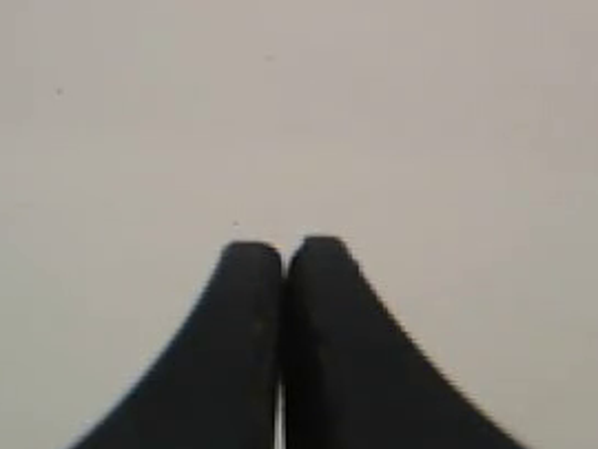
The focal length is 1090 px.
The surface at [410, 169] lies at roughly 42 cm from the camera.
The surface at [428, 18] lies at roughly 50 cm from the camera.
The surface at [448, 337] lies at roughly 36 cm from the camera.
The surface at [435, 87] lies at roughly 46 cm from the camera.
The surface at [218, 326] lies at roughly 10 cm from the camera.
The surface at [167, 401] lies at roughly 8 cm from the camera.
